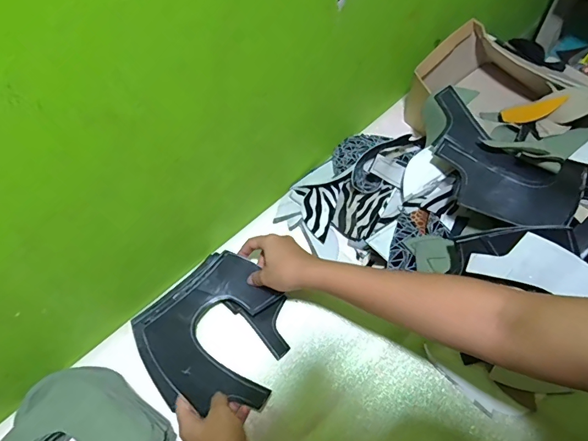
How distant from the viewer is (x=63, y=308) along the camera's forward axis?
0.51 metres

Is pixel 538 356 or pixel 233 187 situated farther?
pixel 233 187

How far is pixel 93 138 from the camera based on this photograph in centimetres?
37.5

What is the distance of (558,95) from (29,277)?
2.319ft

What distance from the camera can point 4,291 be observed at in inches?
16.68

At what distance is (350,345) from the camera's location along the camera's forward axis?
0.55 metres

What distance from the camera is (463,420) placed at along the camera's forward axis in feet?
1.62

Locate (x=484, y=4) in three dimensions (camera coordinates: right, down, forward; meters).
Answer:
(0.503, -0.569, 1.071)

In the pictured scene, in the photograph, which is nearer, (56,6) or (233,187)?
(56,6)

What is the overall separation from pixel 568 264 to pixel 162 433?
506mm

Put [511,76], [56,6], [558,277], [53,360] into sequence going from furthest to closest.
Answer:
1. [511,76]
2. [53,360]
3. [558,277]
4. [56,6]

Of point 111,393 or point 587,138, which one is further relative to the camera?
point 587,138

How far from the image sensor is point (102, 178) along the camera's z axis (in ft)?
1.36

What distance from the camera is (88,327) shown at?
0.56 m

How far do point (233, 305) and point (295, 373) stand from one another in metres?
0.12

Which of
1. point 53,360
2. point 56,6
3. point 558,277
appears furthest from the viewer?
point 53,360

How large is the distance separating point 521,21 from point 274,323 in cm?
100.3

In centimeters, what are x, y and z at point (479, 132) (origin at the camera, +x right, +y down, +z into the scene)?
(25.1, -11.9, 55.0)

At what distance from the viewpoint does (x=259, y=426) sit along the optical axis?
508 millimetres

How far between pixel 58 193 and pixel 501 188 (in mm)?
483

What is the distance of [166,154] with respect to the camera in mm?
441

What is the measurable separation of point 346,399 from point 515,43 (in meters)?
0.67

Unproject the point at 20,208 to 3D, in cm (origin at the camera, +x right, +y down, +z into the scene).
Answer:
(-22.8, -1.0, 37.6)
